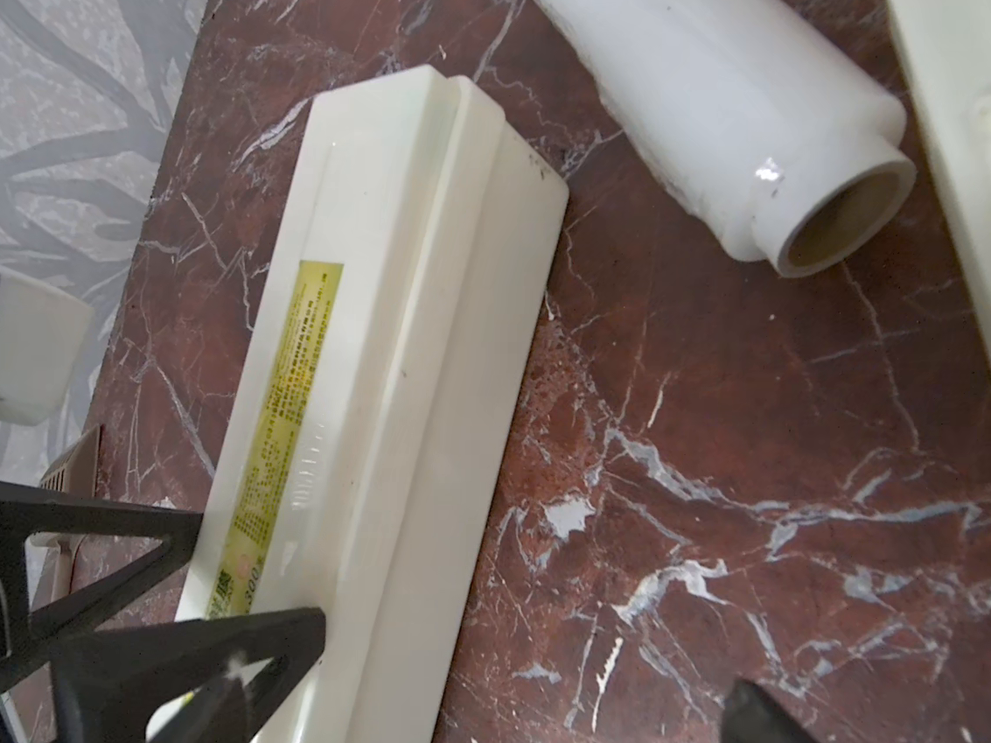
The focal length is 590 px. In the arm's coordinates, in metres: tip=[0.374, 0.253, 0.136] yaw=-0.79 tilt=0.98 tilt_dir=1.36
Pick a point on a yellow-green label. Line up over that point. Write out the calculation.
Yellow-green label: at (316, 277)
Where the gripper would land: (727, 640)
Error right in the picture ≈ -0.104 m
Error up in the picture ≈ 0.113 m
Picture right, in the arm's axes = (cos(yaw), sin(yaw)) = (cos(-0.79), sin(-0.79)) = (0.704, -0.710)
Picture up, in the arm's axes = (-sin(yaw), cos(yaw)) = (0.710, 0.704)
Move = error right · picture right + error up · picture up = -0.104 · (0.704, -0.710) + 0.113 · (0.710, 0.704) = (0.007, 0.153) m
New position = tip + move = (0.374, 0.253) + (0.007, 0.153) = (0.381, 0.406) m
Distance to move = √(0.007² + 0.153²) = 0.153 m
Lined up already (within 0.02 m)? 0.153 ≥ 0.02, so no
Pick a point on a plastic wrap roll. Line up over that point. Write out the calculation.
Plastic wrap roll: at (765, 128)
Where the gripper would land: (727, 640)
Error right in the picture ≈ 0.042 m
Error up in the picture ≈ 0.127 m
Picture right, in the arm's axes = (cos(yaw), sin(yaw)) = (cos(-0.79), sin(-0.79)) = (0.704, -0.710)
Picture up, in the arm's axes = (-sin(yaw), cos(yaw)) = (0.710, 0.704)
Move = error right · picture right + error up · picture up = 0.042 · (0.704, -0.710) + 0.127 · (0.710, 0.704) = (0.120, 0.060) m
New position = tip + move = (0.374, 0.253) + (0.120, 0.060) = (0.494, 0.313) m
Distance to move = √(0.120² + 0.060²) = 0.134 m
Lined up already (within 0.02 m)? 0.134 ≥ 0.02, so no
